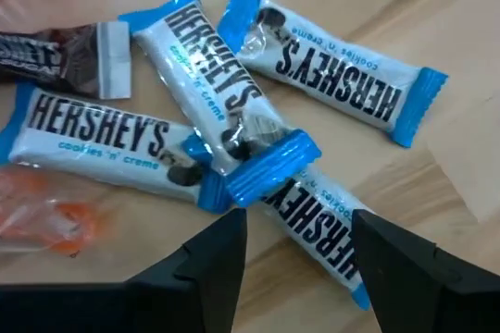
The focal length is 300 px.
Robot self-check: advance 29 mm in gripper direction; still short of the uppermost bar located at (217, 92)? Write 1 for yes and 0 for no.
0
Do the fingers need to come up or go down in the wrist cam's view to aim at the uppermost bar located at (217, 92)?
up
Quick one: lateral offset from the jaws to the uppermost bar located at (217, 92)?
30 mm to the left
